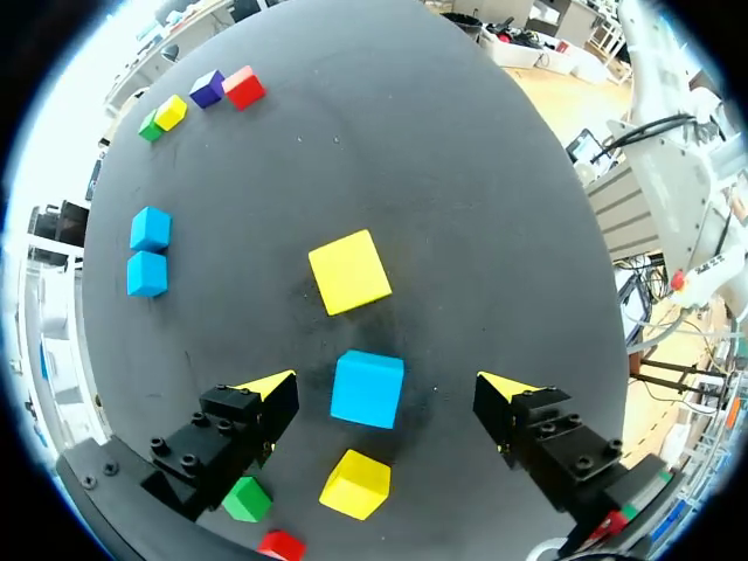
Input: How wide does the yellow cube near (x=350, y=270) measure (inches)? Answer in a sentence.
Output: For the yellow cube near (x=350, y=270), the width is 1.2 inches.
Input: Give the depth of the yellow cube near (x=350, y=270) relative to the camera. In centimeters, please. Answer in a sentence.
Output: Measured from the camera, the yellow cube near (x=350, y=270) is 10.6 centimeters away.
